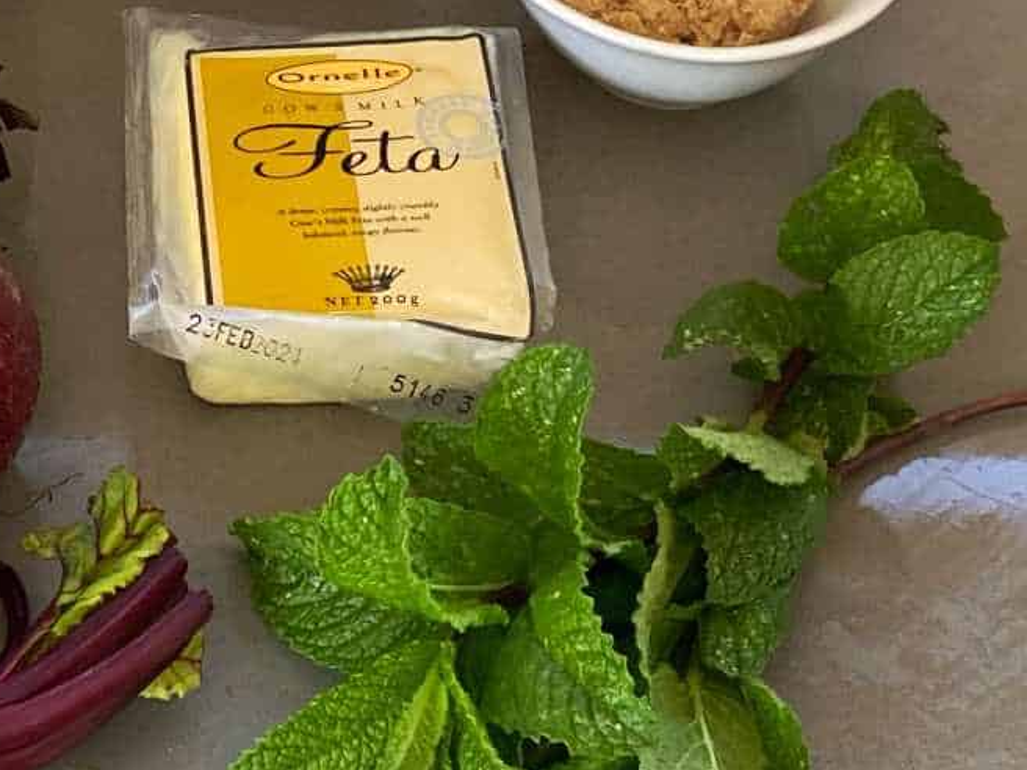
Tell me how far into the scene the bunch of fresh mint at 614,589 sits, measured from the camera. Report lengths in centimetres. 66.5 centimetres
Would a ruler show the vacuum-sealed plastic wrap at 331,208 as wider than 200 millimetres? no
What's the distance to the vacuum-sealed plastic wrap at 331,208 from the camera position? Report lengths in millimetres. 741 millimetres
